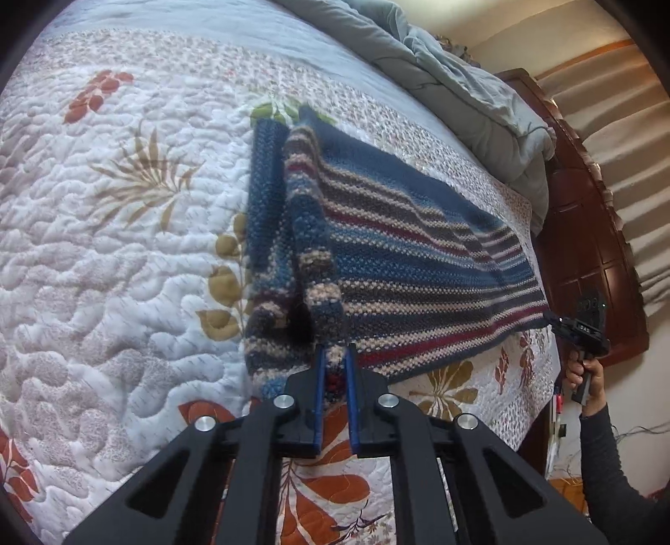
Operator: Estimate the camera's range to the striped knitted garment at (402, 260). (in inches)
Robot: 8.7 inches
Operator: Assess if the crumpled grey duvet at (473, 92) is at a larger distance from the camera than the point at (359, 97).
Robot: yes
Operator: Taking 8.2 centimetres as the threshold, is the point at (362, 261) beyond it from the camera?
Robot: yes
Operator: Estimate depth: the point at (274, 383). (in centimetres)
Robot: 13.6 centimetres
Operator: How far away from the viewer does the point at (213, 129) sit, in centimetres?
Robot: 18.7 centimetres
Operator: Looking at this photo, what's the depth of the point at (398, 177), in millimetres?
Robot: 287 millimetres
